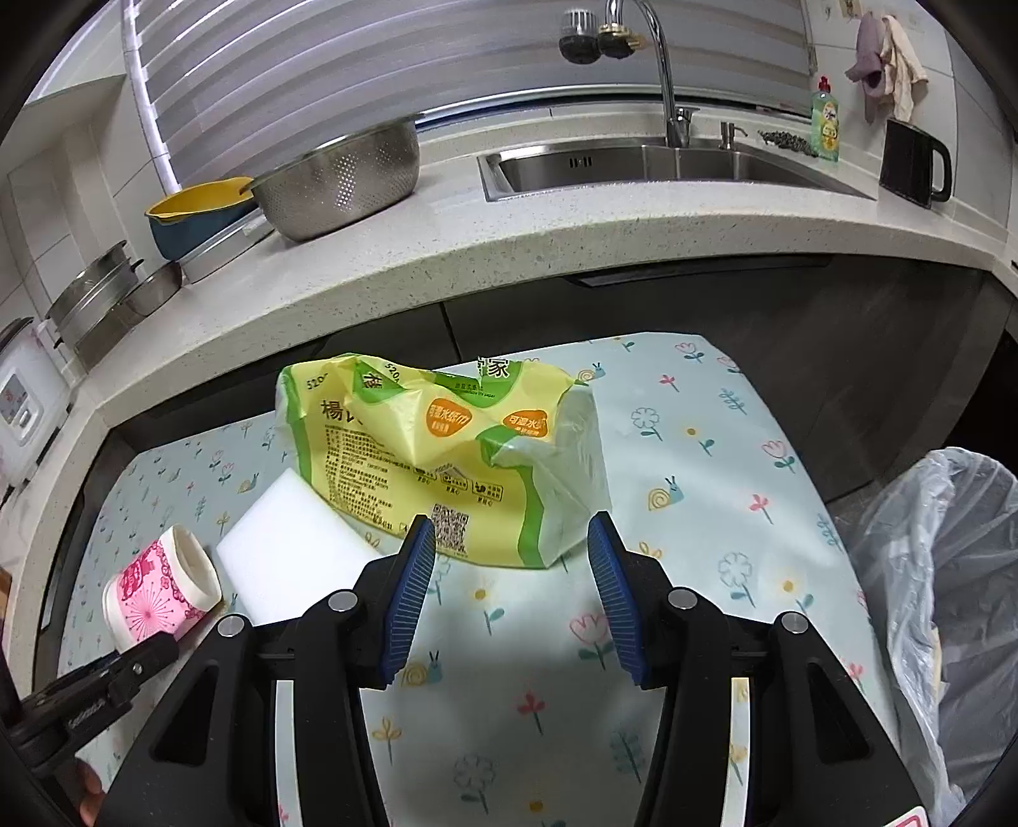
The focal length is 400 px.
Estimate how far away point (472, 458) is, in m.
0.129
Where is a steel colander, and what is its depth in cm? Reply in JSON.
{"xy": [355, 176], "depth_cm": 37.1}
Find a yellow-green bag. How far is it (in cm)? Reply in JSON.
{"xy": [500, 457], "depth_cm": 12.4}
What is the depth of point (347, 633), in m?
0.069
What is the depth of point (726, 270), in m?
0.294
